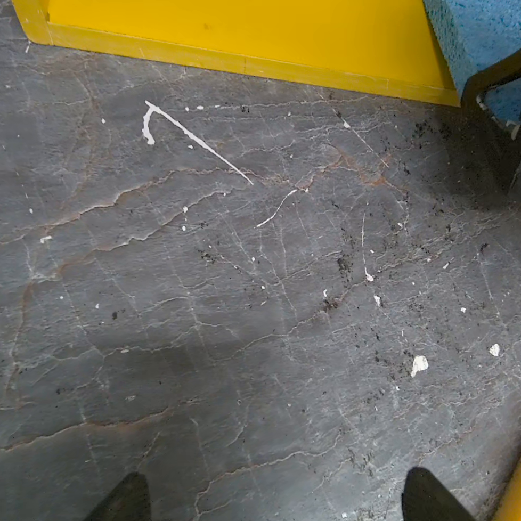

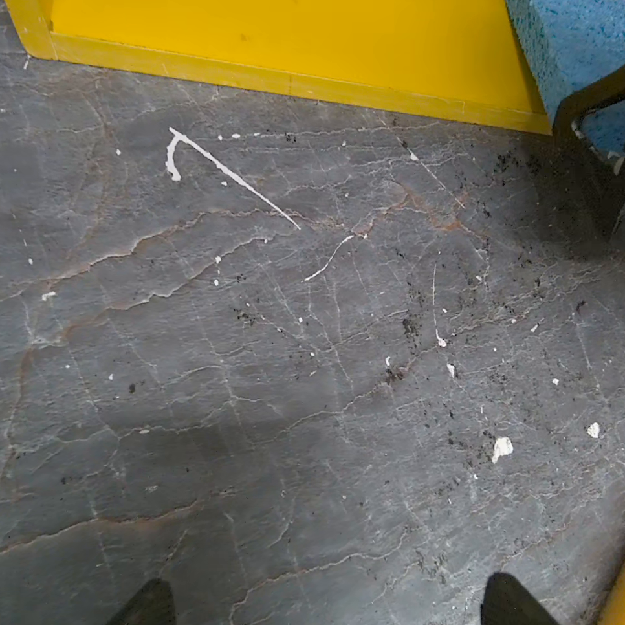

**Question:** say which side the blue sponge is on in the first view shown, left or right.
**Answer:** right

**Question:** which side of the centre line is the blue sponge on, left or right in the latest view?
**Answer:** right

